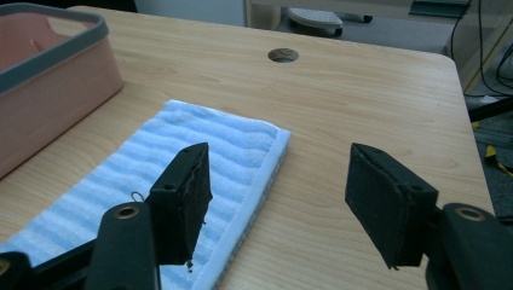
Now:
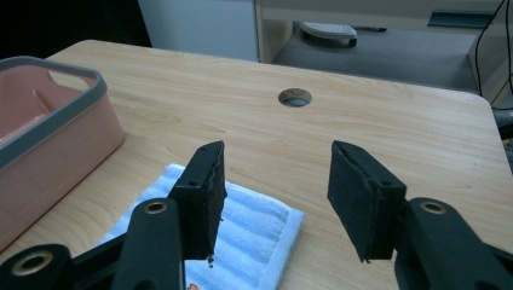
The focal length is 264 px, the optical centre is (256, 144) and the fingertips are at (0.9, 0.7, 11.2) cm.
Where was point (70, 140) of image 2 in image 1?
[75, 74]
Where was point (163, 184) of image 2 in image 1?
[162, 116]
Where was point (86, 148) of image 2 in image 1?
[89, 85]
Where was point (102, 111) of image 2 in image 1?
[103, 53]
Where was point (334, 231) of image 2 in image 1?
[317, 151]
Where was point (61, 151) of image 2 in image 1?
[66, 83]
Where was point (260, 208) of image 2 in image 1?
[252, 128]
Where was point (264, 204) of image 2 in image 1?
[256, 125]
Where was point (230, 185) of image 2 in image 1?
[225, 114]
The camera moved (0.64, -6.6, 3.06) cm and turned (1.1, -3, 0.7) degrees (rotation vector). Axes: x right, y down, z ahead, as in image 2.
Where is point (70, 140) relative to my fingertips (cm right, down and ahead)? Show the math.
Match in image 1: (75, 74)
Lens distortion: small
Without the rotation = (75, 74) rotated by (-1.1, 3, -0.7) degrees = (95, 84)
Shift in y = 84 - 140 = -56 px
Pixels from centre = 84 - 144 = -60 px
Depth = (focal length * move down - pixels from centre * move ahead) / shift = (264 * (-6.6) - (-60) * 3.06) / (-56) = (-1742.4 - (-183.6)) / (-56) = -1558.8 / (-56) = 27.8 cm
Right of the camera = (x - centre x) * depth / focal length = (70 - 256) * 27.8 / 264 = -19.6 cm
Down from the camera = (y - centre y) * depth / focal length = (140 - 144) * 27.8 / 264 = -0.4 cm
Offset = (right, down, depth) - fingertips = (-19.6, -0.4, 27.8) - (0.9, 0.7, 11.2) = (-20.5, -1.1, 16.6) cm
Is that point where the fingertips would close? no
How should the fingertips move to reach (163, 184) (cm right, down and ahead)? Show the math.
Match in image 1: (162, 116)
Lens distortion: small
Without the rotation = (162, 116) rotated by (-1.1, 3, -0.7) degrees = (177, 123)
Shift in y = 123 - 184 = -61 px
Pixels from centre = 123 - 144 = -21 px
Depth = (focal length * move down - pixels from centre * move ahead) / shift = (264 * (-6.6) - (-21) * 3.06) / (-61) = (-1742.4 - (-64.26)) / (-61) = -1678.14 / (-61) = 27.5 cm
Right of the camera = (x - centre x) * depth / focal length = (163 - 256) * 27.5 / 264 = -9.7 cm
Down from the camera = (y - centre y) * depth / focal length = (184 - 144) * 27.5 / 264 = 4.2 cm
Offset = (right, down, depth) - fingertips = (-9.7, 4.2, 27.5) - (0.9, 0.7, 11.2) = (-10.6, 3.5, 16.3) cm
Is that point where the fingertips would close? no
